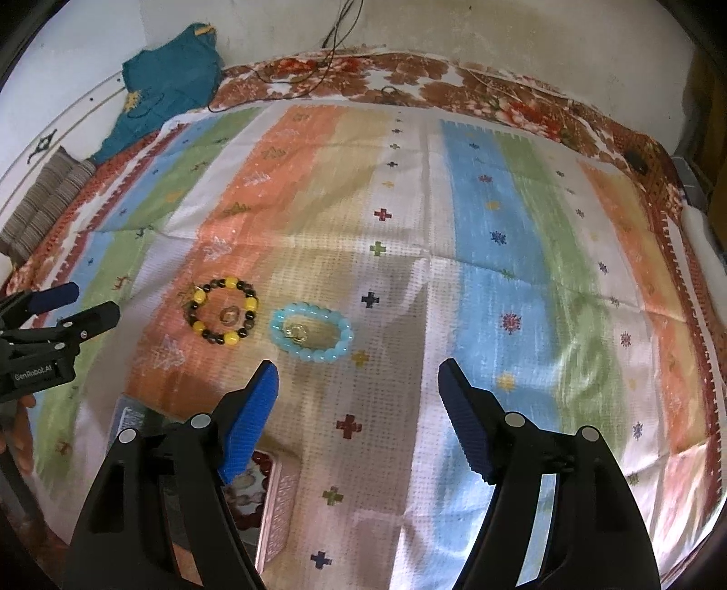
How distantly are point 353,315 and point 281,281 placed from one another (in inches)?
3.24

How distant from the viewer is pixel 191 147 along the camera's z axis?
0.437 m

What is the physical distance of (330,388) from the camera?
22.0cm

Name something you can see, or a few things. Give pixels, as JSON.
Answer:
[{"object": "blue bracelet", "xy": [311, 333]}, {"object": "small rings", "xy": [230, 315]}]

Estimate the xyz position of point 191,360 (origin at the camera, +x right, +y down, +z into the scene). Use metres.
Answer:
(-0.166, 0.061, 0.229)

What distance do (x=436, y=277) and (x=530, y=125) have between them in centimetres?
57.3

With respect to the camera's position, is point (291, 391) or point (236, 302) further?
point (236, 302)

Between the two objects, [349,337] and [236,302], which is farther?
[236,302]

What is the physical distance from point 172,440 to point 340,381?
168 millimetres

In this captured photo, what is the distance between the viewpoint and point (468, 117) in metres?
0.498

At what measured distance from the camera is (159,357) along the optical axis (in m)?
0.223

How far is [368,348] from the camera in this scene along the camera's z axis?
23.6 centimetres

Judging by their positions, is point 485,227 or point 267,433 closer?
point 267,433

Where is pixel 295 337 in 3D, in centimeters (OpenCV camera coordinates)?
(-6.0, 3.6, 24.2)

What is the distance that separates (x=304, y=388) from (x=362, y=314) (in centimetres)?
8.4

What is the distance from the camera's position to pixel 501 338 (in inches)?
9.42

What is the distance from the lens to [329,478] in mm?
177

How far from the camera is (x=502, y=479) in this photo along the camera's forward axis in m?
0.053
